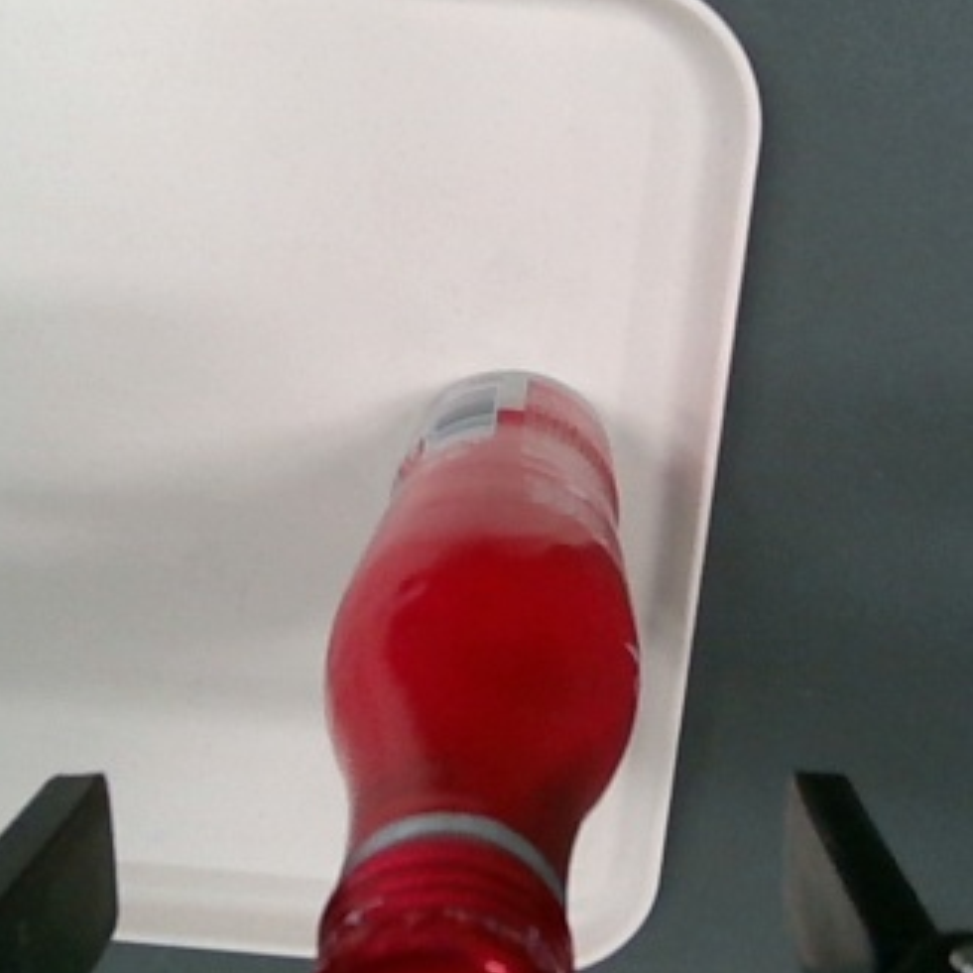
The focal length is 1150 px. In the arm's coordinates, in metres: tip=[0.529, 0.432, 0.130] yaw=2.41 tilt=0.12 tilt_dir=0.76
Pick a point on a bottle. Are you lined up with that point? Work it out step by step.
Bottle: at (480, 668)
Going straight down, the gripper lands at: (439, 796)
Gap right in the image ≈ 0.006 m
Gap up in the image ≈ 0.015 m
Image right, in the arm's axes = (cos(yaw), sin(yaw)) = (cos(2.41), sin(2.41)) = (-0.744, 0.668)
Image up, in the arm's axes = (-sin(yaw), cos(yaw)) = (-0.668, -0.744)
Move = gap right × image right + gap up × image up = 0.006 × (-0.744, 0.668) + 0.015 × (-0.668, -0.744) = (-0.014, -0.007) m
Target = tip + move = (0.529, 0.432) + (-0.014, -0.007) = (0.515, 0.425) m
Distance to move = √((-0.014)² + (-0.007)²) = 0.016 m
Lined up (within 0.02 m)? 0.016 < 0.02, so yes
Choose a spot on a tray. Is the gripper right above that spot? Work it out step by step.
Tray: at (16, 275)
Going straight down, the gripper lands at: (439, 796)
Gap right in the image ≈ -0.114 m
Gap up in the image ≈ 0.054 m
Image right, in the arm's axes = (cos(yaw), sin(yaw)) = (cos(2.41), sin(2.41)) = (-0.744, 0.668)
Image up, in the arm's axes = (-sin(yaw), cos(yaw)) = (-0.668, -0.744)
Move = gap right × image right + gap up × image up = -0.114 × (-0.744, 0.668) + 0.054 × (-0.668, -0.744) = (0.049, -0.116) m
Target = tip + move = (0.529, 0.432) + (0.049, -0.116) = (0.578, 0.316) m
Distance to move = √(0.049² + (-0.116)²) = 0.126 m
Lined up (within 0.02 m)? 0.126 ≥ 0.02, so no
